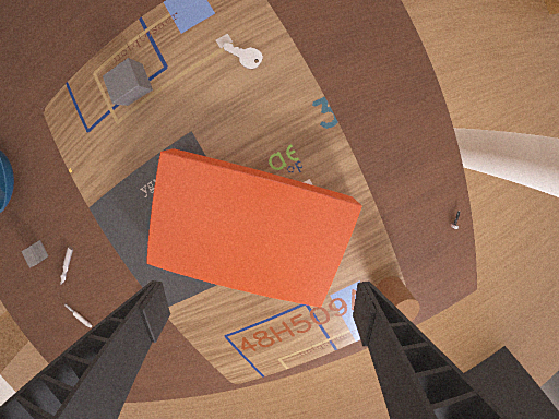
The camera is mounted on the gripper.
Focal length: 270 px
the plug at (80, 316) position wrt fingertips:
left by 27 cm, down by 16 cm and forward by 13 cm
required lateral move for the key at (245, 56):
left
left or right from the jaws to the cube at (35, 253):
left
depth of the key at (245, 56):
20 cm
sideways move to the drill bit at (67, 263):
left by 25 cm
